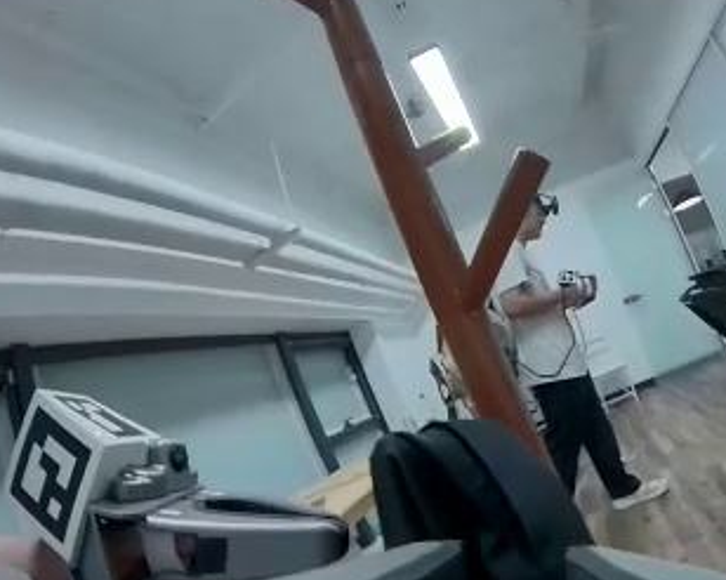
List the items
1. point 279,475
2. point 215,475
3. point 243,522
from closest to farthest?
1. point 243,522
2. point 215,475
3. point 279,475

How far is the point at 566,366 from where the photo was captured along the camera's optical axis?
4.453 ft

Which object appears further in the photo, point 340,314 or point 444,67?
point 340,314

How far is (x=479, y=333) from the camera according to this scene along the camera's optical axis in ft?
0.69

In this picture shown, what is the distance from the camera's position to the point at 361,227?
4.17m

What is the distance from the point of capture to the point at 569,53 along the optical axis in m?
2.92

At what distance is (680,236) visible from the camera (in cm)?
295.9

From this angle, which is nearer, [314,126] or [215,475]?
[215,475]

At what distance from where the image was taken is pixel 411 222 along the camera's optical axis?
24.1cm

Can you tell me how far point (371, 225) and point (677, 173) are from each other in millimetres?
3499

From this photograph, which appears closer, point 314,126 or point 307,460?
point 307,460

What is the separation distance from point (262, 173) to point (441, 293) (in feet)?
10.21

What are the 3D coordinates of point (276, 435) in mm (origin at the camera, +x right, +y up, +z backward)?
(-643, -971, -2480)

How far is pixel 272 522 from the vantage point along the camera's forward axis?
0.17 metres

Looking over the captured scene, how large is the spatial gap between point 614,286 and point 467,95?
99.63 inches

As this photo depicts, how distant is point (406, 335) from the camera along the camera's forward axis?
4.06 meters

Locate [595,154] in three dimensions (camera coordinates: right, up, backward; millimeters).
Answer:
(2542, 1750, -3594)

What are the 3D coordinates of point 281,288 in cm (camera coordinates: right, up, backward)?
(-55.3, 1.4, -260.3)

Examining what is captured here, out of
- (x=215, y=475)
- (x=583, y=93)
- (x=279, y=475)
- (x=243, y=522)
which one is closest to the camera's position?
(x=243, y=522)

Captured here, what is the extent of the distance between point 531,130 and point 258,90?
3059mm

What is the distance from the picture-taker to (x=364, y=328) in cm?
362.7

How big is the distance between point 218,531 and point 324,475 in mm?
2733

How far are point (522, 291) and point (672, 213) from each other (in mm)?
3201
